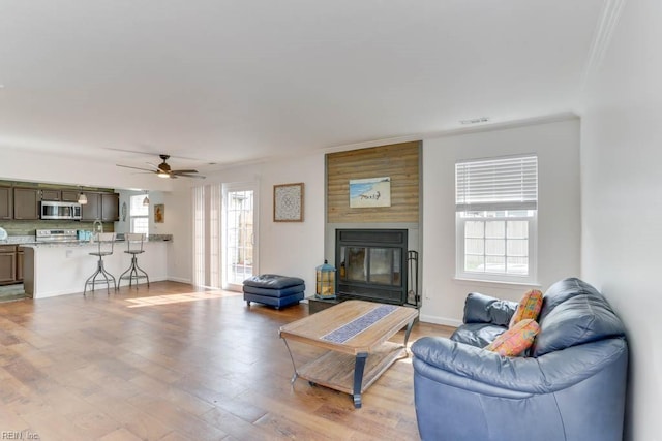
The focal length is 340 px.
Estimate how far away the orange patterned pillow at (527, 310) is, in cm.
254.3
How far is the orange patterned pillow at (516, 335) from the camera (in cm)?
187.6
